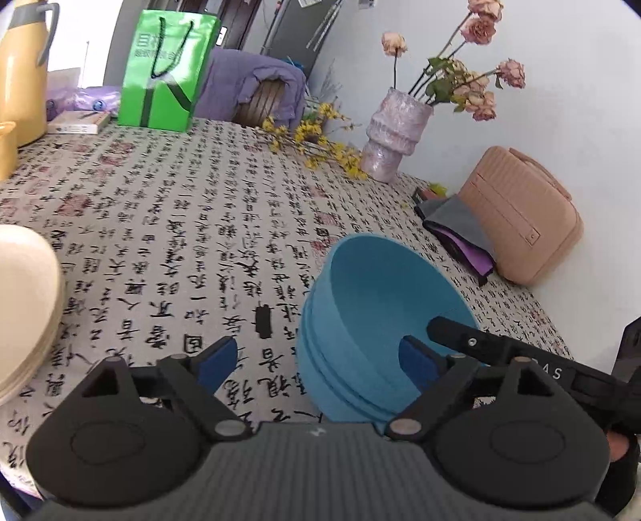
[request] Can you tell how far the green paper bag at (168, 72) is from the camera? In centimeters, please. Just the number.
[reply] 47.7
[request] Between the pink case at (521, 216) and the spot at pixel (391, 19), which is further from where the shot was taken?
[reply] spot at pixel (391, 19)
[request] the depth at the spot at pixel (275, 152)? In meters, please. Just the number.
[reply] 0.655
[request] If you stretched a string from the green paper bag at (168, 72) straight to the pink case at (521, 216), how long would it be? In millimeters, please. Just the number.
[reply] 832
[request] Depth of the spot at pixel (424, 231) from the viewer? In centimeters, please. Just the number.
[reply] 62.0
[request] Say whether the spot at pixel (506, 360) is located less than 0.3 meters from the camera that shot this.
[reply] yes
